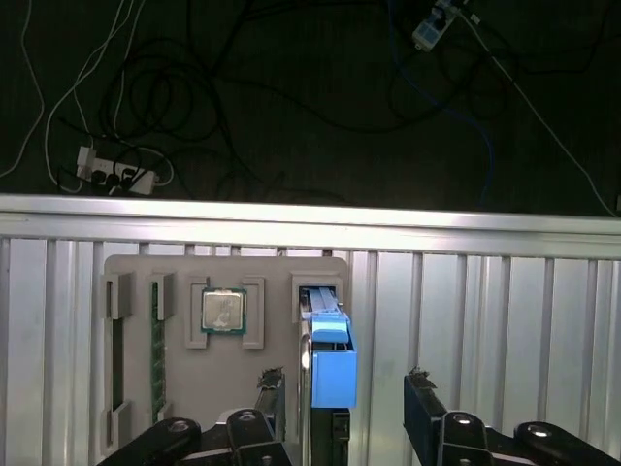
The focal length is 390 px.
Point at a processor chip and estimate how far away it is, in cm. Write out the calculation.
Position in the image: (223, 312)
Edges: (224, 288), (224, 333)
Size in the image = 333 - 288 = 45 px
True size ≈ 3.7 cm
Distance = focal length · true size / size in the image = 390 · 3.7 / 45 = 32.1 cm
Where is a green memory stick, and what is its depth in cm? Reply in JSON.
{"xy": [156, 350], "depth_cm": 30.4}
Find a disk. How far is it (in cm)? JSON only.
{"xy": [327, 360], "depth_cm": 17.5}
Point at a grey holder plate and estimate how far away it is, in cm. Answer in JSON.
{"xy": [184, 397], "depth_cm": 32.4}
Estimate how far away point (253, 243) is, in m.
0.330
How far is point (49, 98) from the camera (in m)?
1.128
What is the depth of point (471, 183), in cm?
116.0
